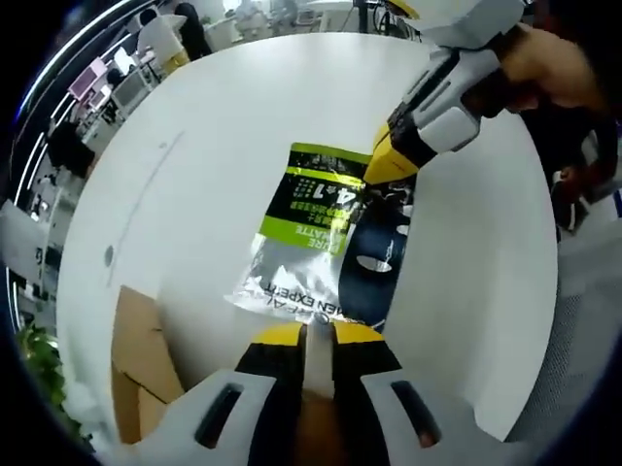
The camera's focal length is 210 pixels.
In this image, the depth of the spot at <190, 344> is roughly 14.2 centimetres.
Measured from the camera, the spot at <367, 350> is 7.8 centimetres away.
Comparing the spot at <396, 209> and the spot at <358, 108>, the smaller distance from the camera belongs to the spot at <396, 209>.
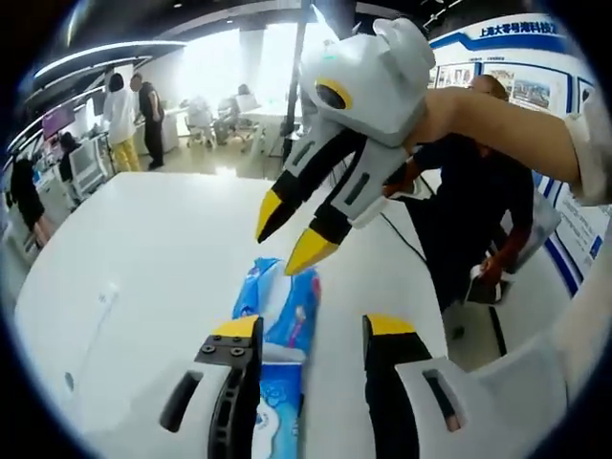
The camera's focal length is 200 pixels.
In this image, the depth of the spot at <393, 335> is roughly 8.3 centimetres.
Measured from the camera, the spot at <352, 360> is 21.6 centimetres away.
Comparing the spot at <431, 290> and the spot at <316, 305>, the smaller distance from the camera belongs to the spot at <316, 305>.
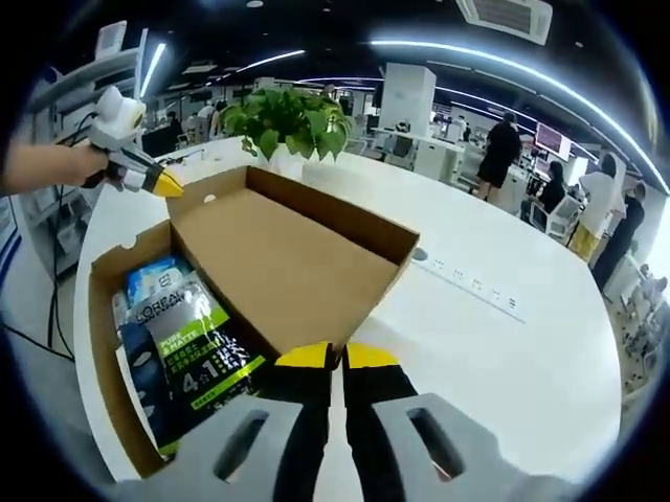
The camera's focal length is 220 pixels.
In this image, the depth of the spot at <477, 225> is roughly 53.9 centimetres.
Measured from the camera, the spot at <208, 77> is 402.6 centimetres away.
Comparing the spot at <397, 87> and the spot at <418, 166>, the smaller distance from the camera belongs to the spot at <418, 166>.
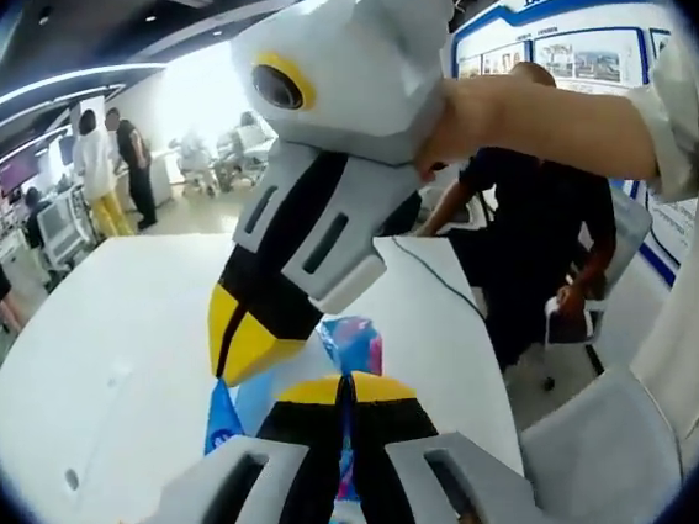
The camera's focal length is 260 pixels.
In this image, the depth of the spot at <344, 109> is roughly 7.6 centimetres.
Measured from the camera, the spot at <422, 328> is 38.4 centimetres away.
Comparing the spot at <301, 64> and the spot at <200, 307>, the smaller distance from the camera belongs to the spot at <301, 64>.
